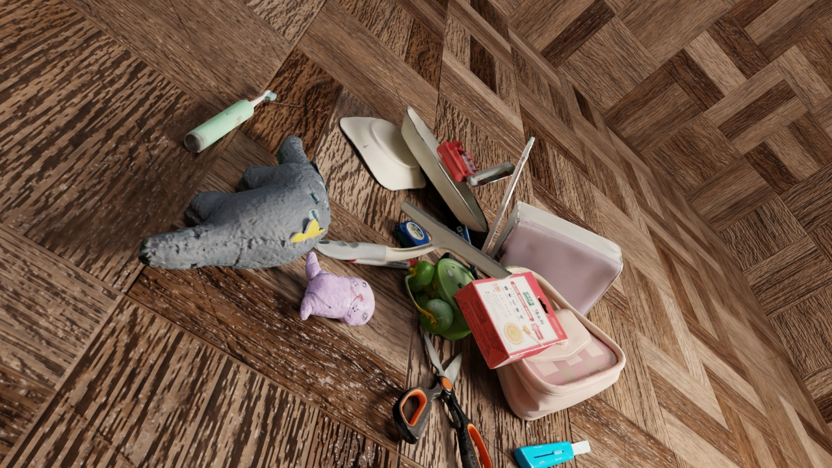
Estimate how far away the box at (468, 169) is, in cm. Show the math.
Endpoints: (438, 146), (508, 176)
True size ≈ 14.1 cm
Apparent size = √((508 - 438)² + (176 - 146)²) = 76 px
Focal length ≈ 600 px
Depth = focal length × true size / apparent size = 600 × 14.1 / 76 = 111.3 cm
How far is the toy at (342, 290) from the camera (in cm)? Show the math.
Endpoints: (301, 302), (375, 302)
True size ≈ 8.9 cm
Apparent size = 375 - 301 = 74 px
Depth = focal length × true size / apparent size = 600 × 8.9 / 74 = 72.2 cm
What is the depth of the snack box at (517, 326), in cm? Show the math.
Endpoints: (489, 278), (527, 357)
True size ≈ 12.2 cm
Apparent size = √((527 - 489)² + (357 - 278)²) = 88 px
Depth = focal length × true size / apparent size = 600 × 12.2 / 88 = 83.2 cm
